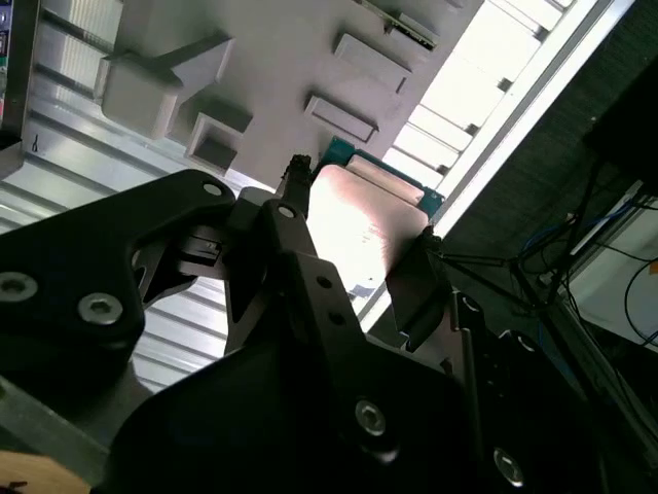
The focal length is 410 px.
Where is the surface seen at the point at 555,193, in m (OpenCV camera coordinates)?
(0.705, -0.158, 1.250)

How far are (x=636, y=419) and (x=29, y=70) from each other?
1289 millimetres

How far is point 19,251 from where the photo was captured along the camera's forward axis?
0.216 ft

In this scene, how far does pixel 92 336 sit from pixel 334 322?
42mm

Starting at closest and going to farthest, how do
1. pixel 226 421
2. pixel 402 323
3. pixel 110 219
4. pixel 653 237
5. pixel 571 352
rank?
pixel 226 421 → pixel 110 219 → pixel 402 323 → pixel 571 352 → pixel 653 237

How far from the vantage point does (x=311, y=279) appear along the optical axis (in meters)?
0.085

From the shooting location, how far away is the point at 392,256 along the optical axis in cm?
14.9

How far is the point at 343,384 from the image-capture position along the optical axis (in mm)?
65

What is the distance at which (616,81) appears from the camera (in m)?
1.068

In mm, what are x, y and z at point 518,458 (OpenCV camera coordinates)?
(32, 36, 68)

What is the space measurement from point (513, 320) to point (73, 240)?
164.3 cm

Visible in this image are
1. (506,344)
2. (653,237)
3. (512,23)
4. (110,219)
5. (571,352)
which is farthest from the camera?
(653,237)

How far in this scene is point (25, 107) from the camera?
311 millimetres

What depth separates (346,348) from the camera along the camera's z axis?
72mm

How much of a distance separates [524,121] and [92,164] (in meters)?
0.365

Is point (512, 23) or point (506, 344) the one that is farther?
point (512, 23)

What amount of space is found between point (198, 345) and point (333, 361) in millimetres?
438

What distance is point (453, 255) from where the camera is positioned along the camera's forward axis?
1.364 meters

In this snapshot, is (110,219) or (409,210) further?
(409,210)

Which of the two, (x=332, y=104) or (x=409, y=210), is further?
(x=332, y=104)

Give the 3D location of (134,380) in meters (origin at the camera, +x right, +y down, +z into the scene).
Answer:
(-0.032, 0.022, 0.066)

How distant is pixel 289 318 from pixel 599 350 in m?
1.247

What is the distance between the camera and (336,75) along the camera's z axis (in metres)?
0.303
